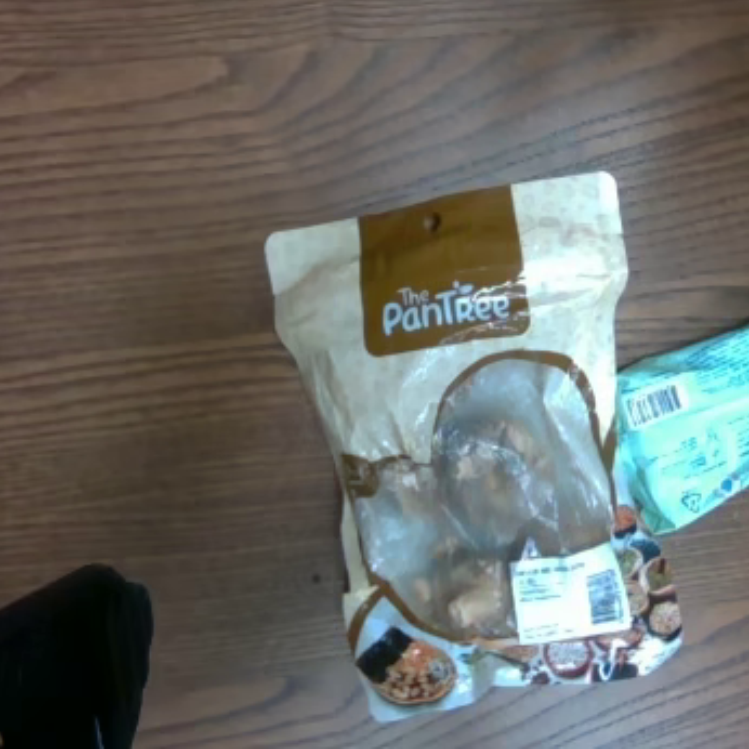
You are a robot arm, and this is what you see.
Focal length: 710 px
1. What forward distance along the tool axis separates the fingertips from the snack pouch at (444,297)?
201 millimeters
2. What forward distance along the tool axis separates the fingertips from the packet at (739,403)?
208 millimeters
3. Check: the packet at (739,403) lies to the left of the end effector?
no
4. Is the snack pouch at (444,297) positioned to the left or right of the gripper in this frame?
left
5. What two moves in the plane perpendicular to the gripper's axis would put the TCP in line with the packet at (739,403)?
right: 120 millimeters, down: 86 millimeters
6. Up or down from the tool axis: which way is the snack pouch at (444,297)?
down
